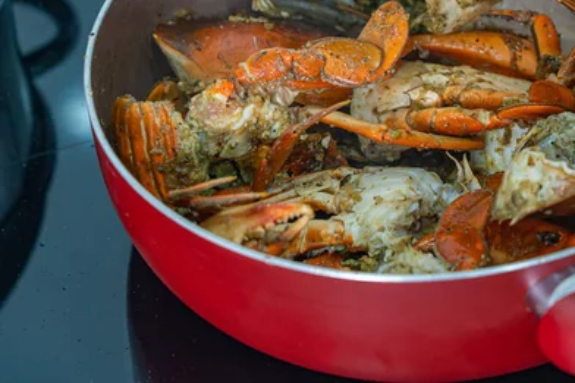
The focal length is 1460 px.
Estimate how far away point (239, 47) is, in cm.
67.7
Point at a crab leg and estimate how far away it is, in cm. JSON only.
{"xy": [467, 118], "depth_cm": 64.2}
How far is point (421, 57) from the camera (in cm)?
70.1
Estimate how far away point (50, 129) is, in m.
0.694
